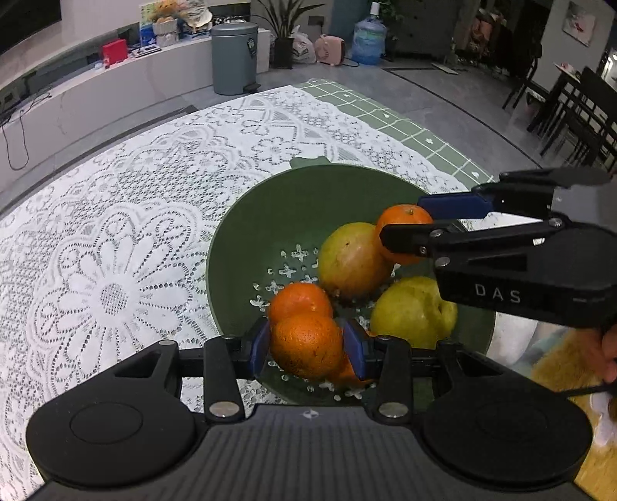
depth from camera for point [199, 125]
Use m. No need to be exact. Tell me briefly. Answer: In camera coordinates, point [199, 125] has a depth of 0.40 m.
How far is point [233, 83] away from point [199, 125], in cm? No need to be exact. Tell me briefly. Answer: The vector from point [233, 83] to point [199, 125] has a length of 118 cm.
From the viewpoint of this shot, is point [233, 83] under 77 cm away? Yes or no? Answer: No
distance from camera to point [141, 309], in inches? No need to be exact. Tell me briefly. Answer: Seen from the camera, point [141, 309] lies at a depth of 9 in.
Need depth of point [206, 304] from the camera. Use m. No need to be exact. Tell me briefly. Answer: Point [206, 304] has a depth from the camera of 0.24 m.
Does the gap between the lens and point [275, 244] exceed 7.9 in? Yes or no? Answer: Yes
